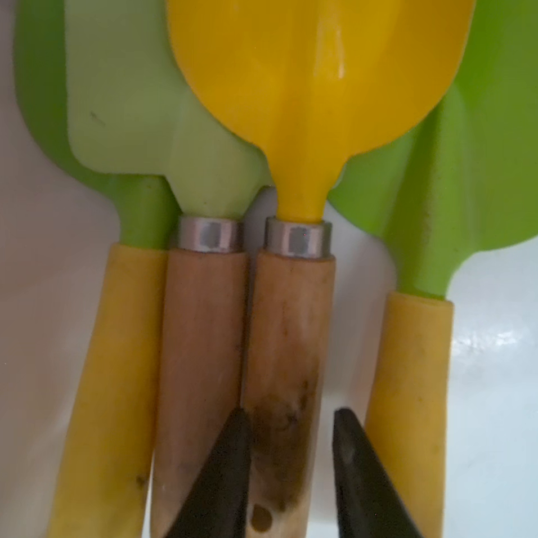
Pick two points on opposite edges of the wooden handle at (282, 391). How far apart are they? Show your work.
Actual span: about 2.0 cm
Opposite edges: (241, 388), (320, 395)
Span in the image = sqrt((320 - 241)^2 + (395 - 388)^2) = 79 px
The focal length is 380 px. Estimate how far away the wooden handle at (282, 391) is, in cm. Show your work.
Depth = focal length * actual span / span in the image = 380 * 2.0 / 79 = 9.6 cm
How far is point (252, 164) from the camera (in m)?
0.097
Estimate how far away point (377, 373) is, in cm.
9.8
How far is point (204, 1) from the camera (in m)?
0.085
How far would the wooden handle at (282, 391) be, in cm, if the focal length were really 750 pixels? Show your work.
Depth = focal length * actual span / span in the image = 750 * 2.0 / 79 = 19.0 cm
